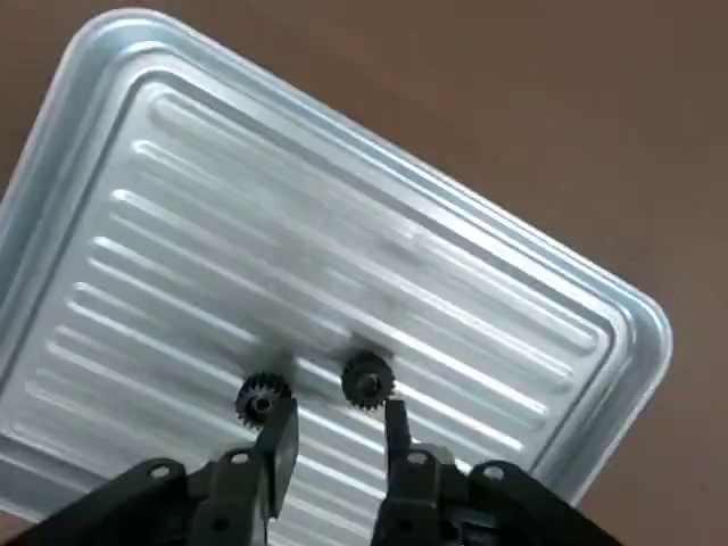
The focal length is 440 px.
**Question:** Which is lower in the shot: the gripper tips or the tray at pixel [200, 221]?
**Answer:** The gripper tips are lower in the shot.

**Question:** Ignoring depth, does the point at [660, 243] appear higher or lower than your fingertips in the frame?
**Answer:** In the frame, the point at [660, 243] appears higher than the fingertips.

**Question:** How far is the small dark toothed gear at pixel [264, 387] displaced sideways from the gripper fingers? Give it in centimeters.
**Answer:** Around 3.2 cm to the left.

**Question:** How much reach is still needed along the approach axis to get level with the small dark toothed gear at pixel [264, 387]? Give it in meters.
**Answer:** About 0.017 m.

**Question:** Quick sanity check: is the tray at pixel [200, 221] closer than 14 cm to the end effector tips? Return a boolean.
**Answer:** True

